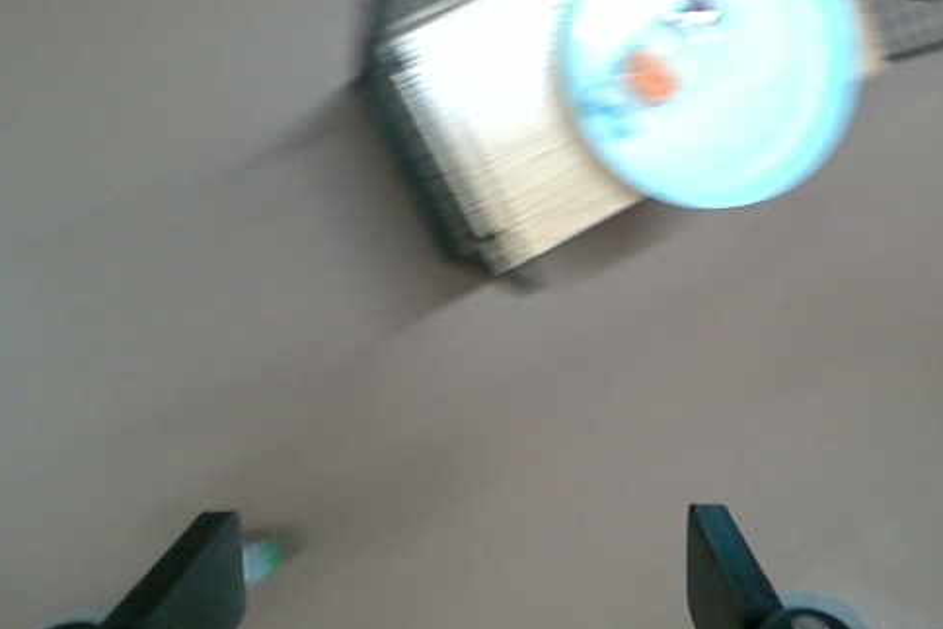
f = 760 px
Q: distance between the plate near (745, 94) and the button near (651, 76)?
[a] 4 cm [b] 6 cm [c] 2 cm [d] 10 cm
b

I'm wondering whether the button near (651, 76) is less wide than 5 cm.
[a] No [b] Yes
b

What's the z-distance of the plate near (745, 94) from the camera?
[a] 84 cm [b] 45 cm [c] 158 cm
b

